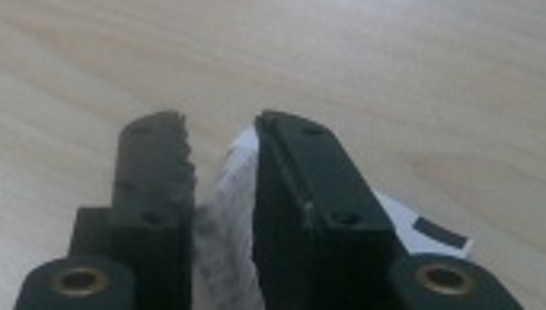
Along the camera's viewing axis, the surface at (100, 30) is 166 mm out.
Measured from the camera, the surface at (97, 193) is 139 mm away.
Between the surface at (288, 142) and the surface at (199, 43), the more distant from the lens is the surface at (199, 43).
